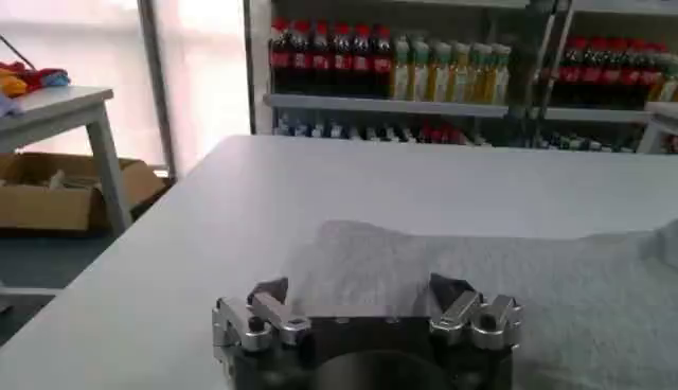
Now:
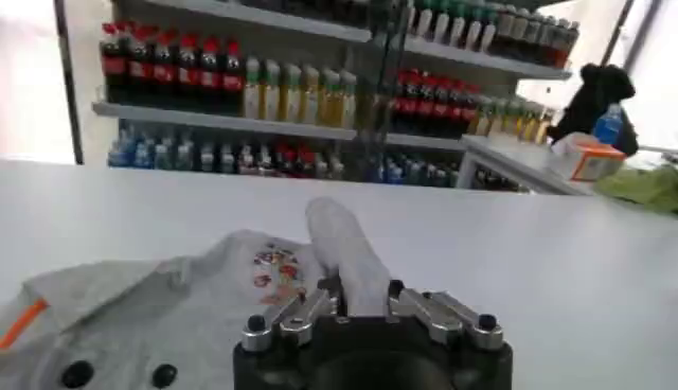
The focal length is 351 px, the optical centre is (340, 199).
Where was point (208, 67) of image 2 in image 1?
[361, 52]
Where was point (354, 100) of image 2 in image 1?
[506, 73]
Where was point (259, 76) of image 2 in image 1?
[407, 57]
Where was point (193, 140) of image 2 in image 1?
[342, 124]
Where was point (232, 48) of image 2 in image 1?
[382, 32]
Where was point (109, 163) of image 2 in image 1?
hidden
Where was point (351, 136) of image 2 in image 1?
[501, 113]
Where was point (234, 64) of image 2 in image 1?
[385, 46]
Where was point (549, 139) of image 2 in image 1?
out of view
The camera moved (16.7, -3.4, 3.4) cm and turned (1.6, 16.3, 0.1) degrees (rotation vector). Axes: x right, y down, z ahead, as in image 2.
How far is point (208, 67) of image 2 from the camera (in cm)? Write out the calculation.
Same point in image 1: (361, 52)
Lens distortion: small
Corrected for the turn = (361, 52) rotated by (-1.6, -16.3, -0.1) degrees = (260, 60)
Shift in x = 260 − 208 = 52 px
Pixels from centre = 260 − 340 = -80 px
Depth = (focal length × move right − pixels from centre × move ahead) ÷ shift = (351 × 16.7 − (-80) × 3.4) ÷ 52 = (5861.7 − (-272)) ÷ 52 = 6133.7 ÷ 52 = 118.0 cm
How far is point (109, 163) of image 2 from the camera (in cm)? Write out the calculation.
Same point in image 1: hidden, so can't triangulate
Depth by eye ≈ 118.3 cm
